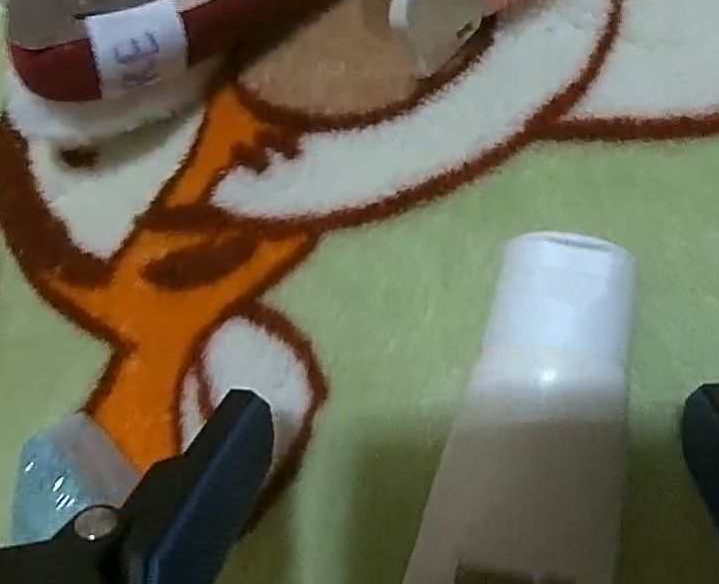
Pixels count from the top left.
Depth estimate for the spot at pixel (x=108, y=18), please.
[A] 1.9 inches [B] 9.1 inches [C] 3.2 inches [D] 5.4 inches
[D]
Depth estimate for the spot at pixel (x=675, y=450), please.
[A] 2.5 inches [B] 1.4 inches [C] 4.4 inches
[C]
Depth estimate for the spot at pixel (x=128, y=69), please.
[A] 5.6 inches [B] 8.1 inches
[A]
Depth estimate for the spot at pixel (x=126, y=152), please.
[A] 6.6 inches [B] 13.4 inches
[A]
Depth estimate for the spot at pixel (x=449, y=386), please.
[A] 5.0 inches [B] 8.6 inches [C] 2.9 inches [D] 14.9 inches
[A]
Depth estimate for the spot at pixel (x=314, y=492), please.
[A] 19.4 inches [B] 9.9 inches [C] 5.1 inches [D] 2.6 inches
[C]
